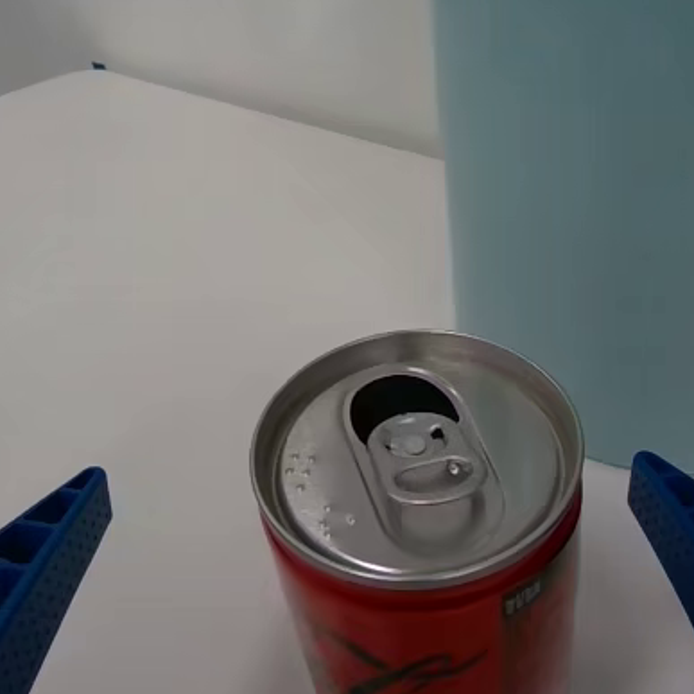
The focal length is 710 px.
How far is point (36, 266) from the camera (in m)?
0.379
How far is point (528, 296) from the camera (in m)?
0.213
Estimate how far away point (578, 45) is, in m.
0.159
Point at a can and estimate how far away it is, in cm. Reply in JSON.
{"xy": [422, 537], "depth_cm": 9.7}
